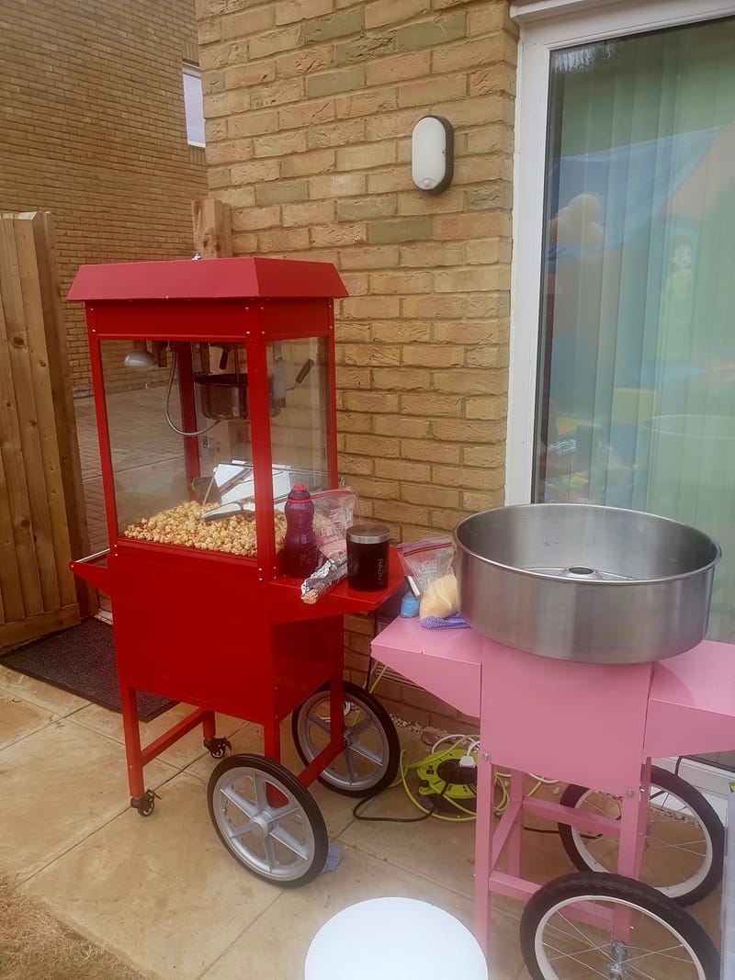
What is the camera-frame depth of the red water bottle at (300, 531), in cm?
220.1
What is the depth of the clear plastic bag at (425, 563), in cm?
230.9
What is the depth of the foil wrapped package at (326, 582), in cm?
214.4
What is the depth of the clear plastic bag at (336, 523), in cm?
236.7
